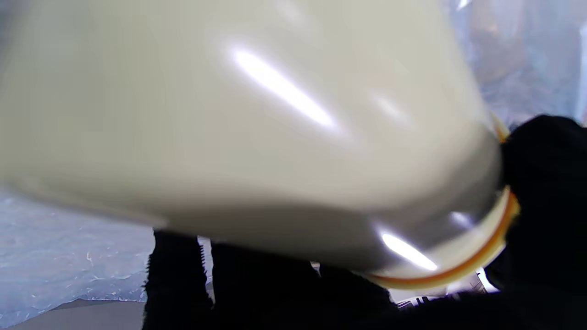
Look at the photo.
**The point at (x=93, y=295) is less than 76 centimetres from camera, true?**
Yes.

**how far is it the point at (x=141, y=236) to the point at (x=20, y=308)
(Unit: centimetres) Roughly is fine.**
23 centimetres.

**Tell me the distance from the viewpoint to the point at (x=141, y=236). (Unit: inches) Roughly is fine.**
9 inches.

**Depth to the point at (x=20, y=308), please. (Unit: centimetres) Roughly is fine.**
29 centimetres.

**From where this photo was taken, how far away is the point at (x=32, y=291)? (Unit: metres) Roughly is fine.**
0.29 metres.

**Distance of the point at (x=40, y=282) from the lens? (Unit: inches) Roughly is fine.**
10 inches.

